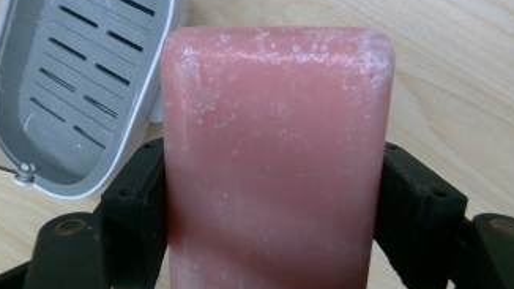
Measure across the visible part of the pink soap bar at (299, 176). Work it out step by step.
Actual size: about 4.9 cm
Opposite edges: (167, 176), (379, 176)
Size in pixels = 379 - 167 = 212 px
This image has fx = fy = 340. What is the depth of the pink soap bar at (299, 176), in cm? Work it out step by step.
Distance = focal length * actual size / size in pixels = 340 * 4.9 / 212 = 7.9 cm
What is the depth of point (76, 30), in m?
0.165
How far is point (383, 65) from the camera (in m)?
0.071
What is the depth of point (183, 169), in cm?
7.9
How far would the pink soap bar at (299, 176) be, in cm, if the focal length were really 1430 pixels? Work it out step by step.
Distance = focal length * actual size / size in pixels = 1430 * 4.9 / 212 = 33.1 cm
